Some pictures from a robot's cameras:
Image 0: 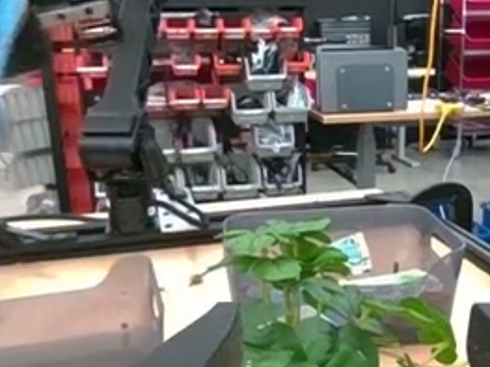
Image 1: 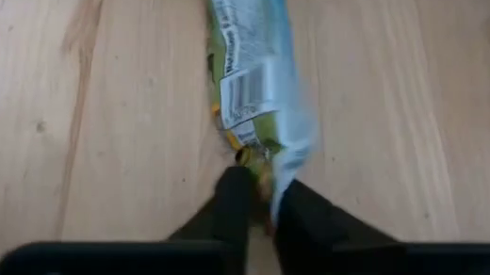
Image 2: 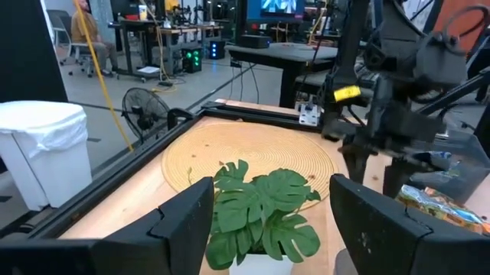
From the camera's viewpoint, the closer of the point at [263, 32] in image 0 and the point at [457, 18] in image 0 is the point at [263, 32] in image 0.
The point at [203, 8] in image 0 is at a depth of 237cm.
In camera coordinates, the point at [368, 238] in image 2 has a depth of 8cm.
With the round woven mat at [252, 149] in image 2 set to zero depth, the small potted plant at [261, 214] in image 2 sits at -36cm.
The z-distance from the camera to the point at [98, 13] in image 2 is 391cm.
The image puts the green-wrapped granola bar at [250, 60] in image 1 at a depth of 11cm.
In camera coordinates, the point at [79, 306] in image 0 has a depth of 49cm.
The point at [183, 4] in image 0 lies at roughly 236cm from the camera.
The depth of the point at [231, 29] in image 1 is 11cm.
